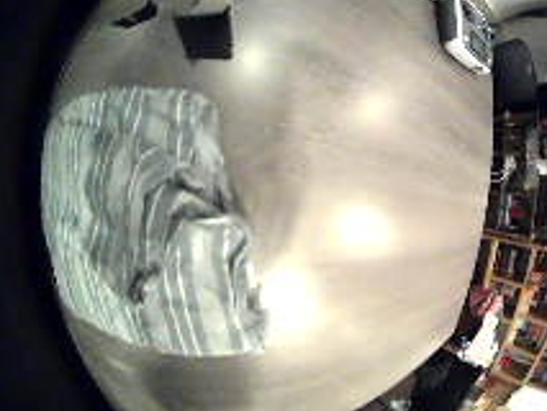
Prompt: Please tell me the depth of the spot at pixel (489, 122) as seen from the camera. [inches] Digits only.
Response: 9.0

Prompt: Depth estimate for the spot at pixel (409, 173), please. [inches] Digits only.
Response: 8.2

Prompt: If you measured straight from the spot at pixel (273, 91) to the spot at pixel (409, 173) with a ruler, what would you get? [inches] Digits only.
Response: 7.7

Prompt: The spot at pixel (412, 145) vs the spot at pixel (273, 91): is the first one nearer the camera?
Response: nope

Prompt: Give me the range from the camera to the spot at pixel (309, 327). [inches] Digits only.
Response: 8.5

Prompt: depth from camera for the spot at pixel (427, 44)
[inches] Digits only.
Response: 7.1

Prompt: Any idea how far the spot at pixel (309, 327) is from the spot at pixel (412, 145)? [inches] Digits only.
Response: 10.7

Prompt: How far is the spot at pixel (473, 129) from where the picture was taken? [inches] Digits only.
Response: 8.7

